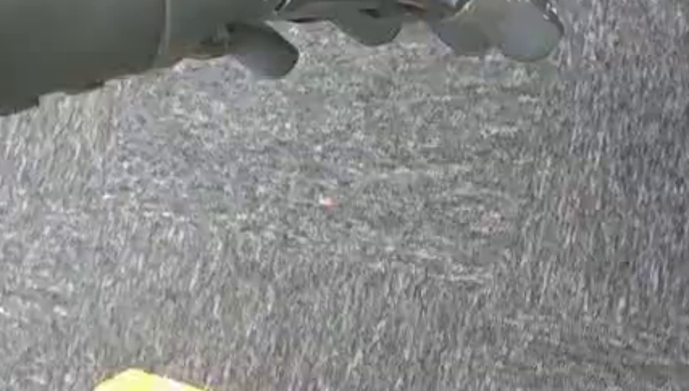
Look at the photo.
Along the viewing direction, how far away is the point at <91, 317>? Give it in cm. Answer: 61.5 cm
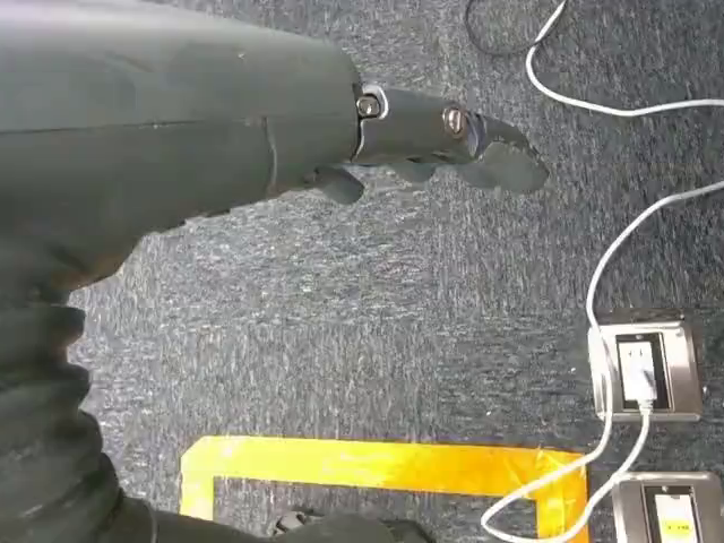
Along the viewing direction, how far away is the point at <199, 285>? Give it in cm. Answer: 65.2 cm
